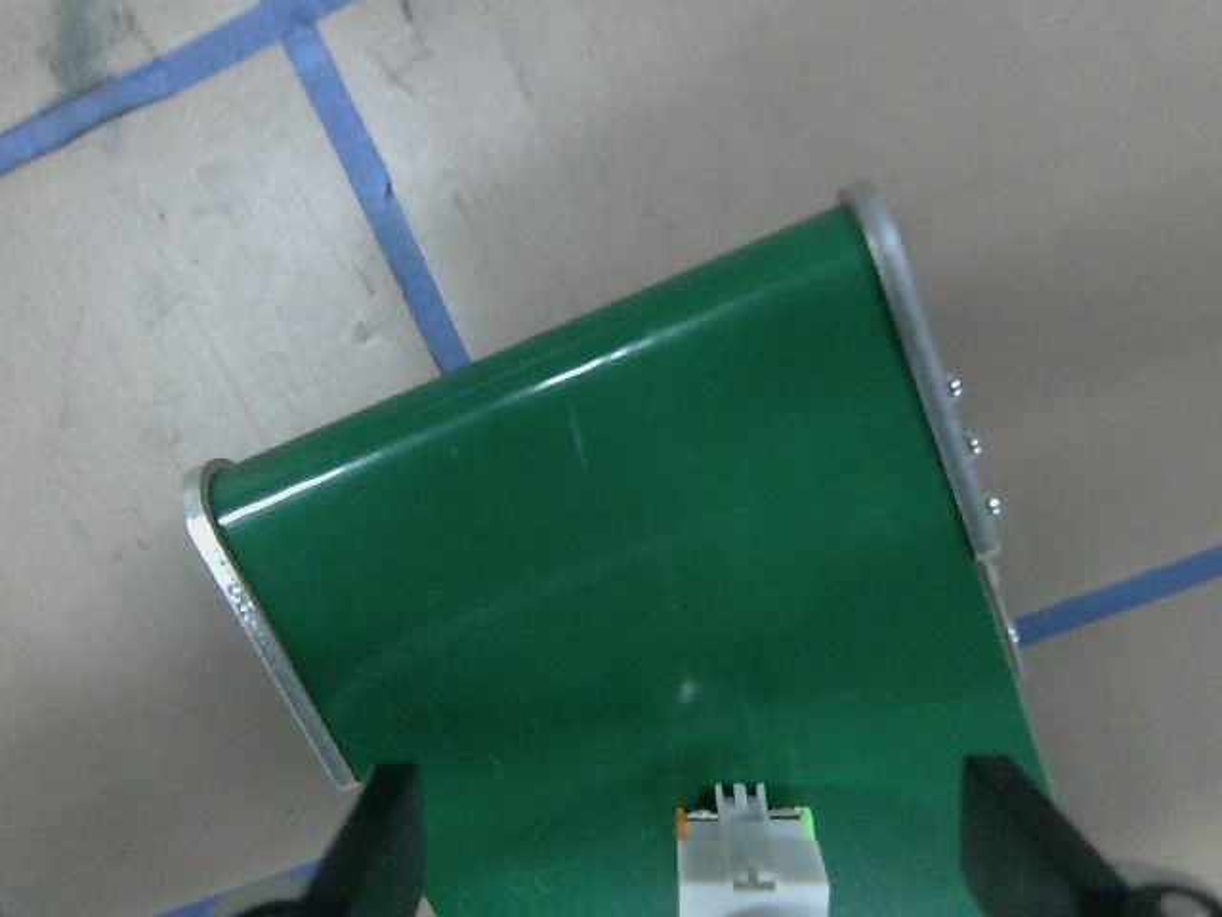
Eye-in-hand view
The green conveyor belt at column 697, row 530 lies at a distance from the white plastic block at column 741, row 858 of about 73 millimetres.
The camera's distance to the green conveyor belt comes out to 192 millimetres.
